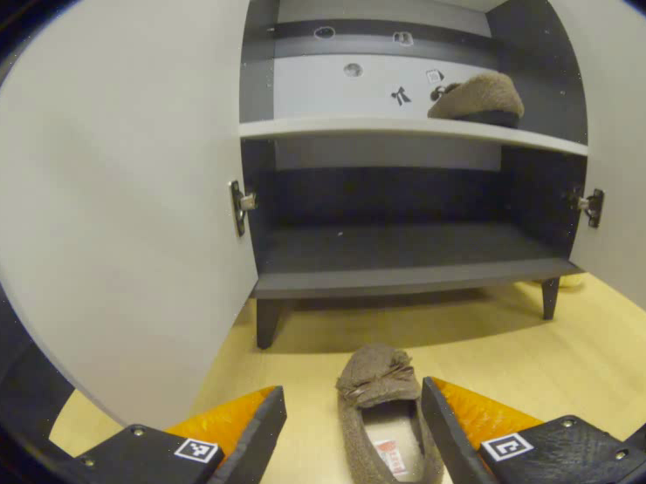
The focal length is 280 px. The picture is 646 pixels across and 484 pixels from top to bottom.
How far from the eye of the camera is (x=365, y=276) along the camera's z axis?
314 millimetres

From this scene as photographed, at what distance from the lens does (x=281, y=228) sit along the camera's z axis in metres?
0.485

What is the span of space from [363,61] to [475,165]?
0.336 metres

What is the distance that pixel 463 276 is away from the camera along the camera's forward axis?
298 millimetres

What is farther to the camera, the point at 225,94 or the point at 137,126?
the point at 225,94

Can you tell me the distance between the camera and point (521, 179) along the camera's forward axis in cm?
43.4

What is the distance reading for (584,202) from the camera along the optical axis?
0.266m

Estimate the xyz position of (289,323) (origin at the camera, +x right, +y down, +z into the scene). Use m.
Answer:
(-0.054, 0.144, 0.418)

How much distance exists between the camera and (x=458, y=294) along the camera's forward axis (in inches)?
17.63

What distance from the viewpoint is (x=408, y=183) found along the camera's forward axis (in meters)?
0.519

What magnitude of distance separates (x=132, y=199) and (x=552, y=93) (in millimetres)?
575

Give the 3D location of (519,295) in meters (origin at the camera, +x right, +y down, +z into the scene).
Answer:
(0.371, 0.114, 0.425)

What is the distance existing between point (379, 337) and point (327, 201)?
0.296 m

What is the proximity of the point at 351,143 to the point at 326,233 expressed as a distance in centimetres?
20.7

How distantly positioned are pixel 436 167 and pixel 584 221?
312mm

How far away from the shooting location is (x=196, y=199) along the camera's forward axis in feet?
0.638

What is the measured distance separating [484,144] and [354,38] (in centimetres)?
36.9

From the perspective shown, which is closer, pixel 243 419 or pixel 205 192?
pixel 243 419

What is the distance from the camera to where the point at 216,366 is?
0.332 meters

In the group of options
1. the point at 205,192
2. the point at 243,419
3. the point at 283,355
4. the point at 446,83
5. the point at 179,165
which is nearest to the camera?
the point at 243,419

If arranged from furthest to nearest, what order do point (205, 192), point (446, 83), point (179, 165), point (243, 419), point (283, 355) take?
point (446, 83)
point (283, 355)
point (205, 192)
point (179, 165)
point (243, 419)

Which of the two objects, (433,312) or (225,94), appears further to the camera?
(433,312)

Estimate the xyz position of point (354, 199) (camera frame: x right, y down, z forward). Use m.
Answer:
(0.060, -0.093, 0.525)
